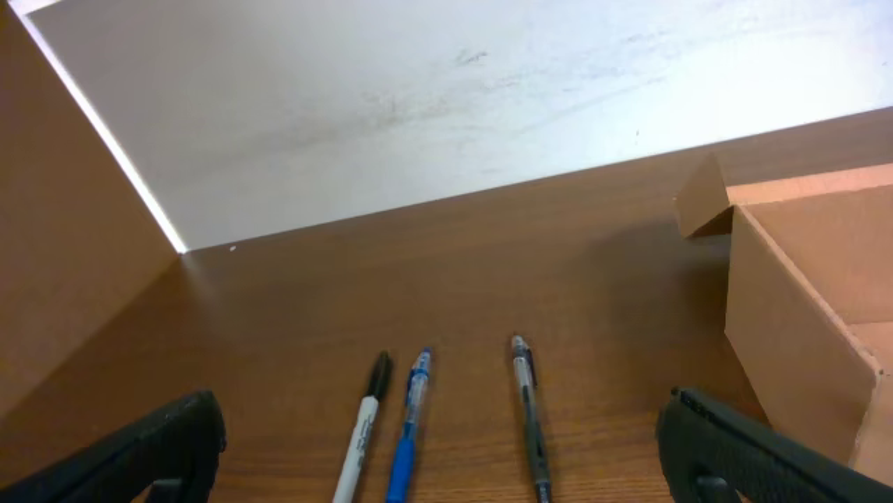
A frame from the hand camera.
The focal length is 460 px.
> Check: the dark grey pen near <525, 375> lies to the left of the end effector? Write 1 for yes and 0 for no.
0
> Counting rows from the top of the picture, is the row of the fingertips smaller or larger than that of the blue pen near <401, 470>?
smaller
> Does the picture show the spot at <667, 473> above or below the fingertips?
below
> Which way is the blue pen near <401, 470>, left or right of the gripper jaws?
left
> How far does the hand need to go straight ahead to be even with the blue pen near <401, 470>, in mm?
117
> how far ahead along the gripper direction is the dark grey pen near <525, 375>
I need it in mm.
174
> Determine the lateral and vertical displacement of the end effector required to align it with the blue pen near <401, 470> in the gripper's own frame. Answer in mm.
27 to the left, then 166 down
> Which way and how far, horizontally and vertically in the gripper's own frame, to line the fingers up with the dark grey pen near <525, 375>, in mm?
54 to the right, then 142 down
